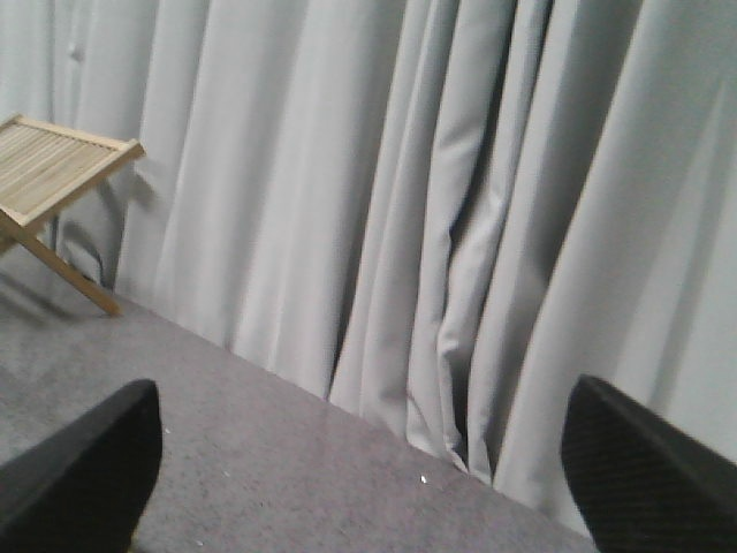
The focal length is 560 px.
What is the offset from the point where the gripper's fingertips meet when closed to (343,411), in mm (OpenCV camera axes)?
(-36, 149, 572)

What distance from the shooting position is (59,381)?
645 mm

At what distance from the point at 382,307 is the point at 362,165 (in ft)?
0.58

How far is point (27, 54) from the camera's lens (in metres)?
1.12

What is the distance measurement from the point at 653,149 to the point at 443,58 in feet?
0.73

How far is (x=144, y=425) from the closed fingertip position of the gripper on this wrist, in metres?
0.04

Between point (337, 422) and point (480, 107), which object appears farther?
point (337, 422)

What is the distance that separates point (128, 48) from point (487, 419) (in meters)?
0.80

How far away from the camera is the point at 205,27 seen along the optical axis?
816 mm

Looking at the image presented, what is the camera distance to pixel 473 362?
57.7cm

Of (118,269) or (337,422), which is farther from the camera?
(118,269)

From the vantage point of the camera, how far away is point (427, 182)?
606 mm

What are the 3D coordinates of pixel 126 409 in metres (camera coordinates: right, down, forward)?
(-0.041, 0.024, 0.095)

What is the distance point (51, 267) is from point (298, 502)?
0.50 meters

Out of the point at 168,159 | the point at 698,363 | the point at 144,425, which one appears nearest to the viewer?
the point at 144,425

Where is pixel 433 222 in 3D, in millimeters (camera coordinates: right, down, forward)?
(64, -42, 583)

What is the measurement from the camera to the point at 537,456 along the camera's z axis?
1.822 ft

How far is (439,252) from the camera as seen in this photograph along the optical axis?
0.58 meters

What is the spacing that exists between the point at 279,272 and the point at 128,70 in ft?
1.46

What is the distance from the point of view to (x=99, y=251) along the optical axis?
39.38 inches

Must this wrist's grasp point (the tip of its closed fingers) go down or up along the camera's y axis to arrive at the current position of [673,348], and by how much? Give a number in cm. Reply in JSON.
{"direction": "down", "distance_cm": 4.3}

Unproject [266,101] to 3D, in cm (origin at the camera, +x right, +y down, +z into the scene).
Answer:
(-14.4, -22.1, 77.3)

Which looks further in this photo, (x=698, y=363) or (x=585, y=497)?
(x=698, y=363)

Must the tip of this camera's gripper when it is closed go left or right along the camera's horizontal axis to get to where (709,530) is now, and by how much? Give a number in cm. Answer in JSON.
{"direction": "right", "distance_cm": 3.9}

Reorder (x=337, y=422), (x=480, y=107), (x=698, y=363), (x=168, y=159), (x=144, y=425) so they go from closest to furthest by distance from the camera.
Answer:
(x=144, y=425)
(x=698, y=363)
(x=480, y=107)
(x=337, y=422)
(x=168, y=159)

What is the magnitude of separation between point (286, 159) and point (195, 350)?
29.6cm

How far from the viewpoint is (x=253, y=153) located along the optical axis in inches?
30.98
